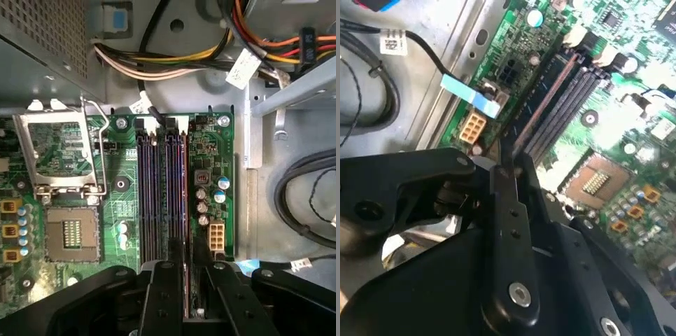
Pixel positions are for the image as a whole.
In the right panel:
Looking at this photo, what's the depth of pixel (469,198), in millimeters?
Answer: 110
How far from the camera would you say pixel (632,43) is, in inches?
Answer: 6.4
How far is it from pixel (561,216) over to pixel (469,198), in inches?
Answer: 1.5
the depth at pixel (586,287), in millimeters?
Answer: 72
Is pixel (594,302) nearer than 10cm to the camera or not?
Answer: yes
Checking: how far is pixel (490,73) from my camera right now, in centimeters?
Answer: 16.4
